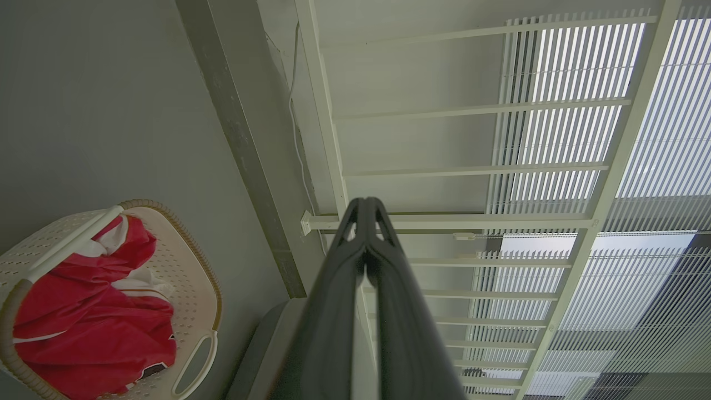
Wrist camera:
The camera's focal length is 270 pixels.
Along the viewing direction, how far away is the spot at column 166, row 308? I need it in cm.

46.2

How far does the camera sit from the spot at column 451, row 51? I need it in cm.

87.6

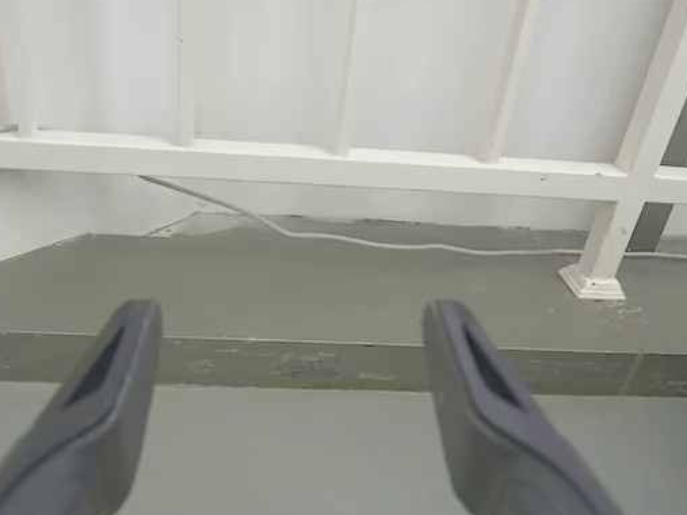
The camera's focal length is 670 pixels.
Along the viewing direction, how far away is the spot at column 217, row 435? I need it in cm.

75.0

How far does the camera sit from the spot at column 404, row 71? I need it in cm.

104.4

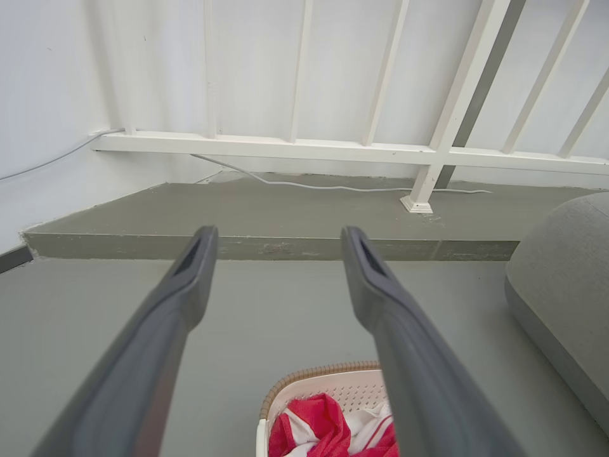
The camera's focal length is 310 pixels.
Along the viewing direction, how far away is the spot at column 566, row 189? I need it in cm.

123.0

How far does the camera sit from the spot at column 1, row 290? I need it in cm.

58.9

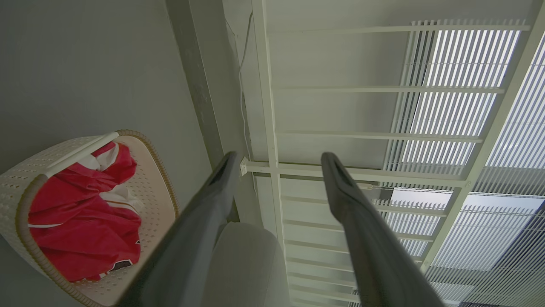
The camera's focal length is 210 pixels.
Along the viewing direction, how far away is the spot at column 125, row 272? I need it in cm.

40.0

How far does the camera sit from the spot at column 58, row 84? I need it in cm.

35.7

